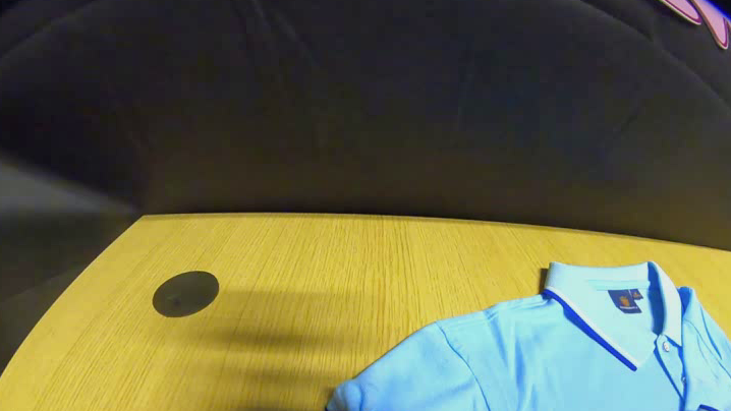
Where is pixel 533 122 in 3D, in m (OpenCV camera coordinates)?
(0.135, -0.085, 0.236)

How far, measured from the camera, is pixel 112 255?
0.242 metres

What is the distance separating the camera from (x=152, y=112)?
0.232m

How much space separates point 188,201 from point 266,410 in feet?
0.799

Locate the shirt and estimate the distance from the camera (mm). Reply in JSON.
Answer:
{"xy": [575, 391], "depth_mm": 139}

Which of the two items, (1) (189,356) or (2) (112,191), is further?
(2) (112,191)

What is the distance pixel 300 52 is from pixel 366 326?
21.9cm

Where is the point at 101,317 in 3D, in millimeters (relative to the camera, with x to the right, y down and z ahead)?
(-203, 82, 174)

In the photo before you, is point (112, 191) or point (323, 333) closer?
point (323, 333)

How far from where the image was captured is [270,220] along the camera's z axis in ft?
0.975

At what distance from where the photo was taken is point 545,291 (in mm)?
220

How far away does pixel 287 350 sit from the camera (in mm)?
168

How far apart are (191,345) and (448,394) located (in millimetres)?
159

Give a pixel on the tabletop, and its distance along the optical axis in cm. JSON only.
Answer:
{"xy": [136, 391], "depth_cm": 12.6}

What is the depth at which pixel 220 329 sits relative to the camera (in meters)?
0.179

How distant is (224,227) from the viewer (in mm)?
284

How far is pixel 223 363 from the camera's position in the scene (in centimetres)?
15.5

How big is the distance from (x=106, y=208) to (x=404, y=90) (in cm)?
32.6
